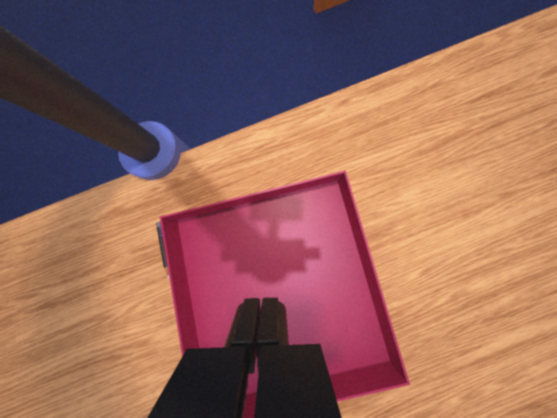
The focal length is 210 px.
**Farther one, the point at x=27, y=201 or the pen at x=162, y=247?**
point at x=27, y=201

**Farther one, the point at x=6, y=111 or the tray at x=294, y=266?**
point at x=6, y=111

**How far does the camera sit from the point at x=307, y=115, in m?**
0.329

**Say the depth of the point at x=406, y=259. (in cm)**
29.4

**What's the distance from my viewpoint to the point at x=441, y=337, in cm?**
27.8

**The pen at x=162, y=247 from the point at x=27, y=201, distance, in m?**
1.273

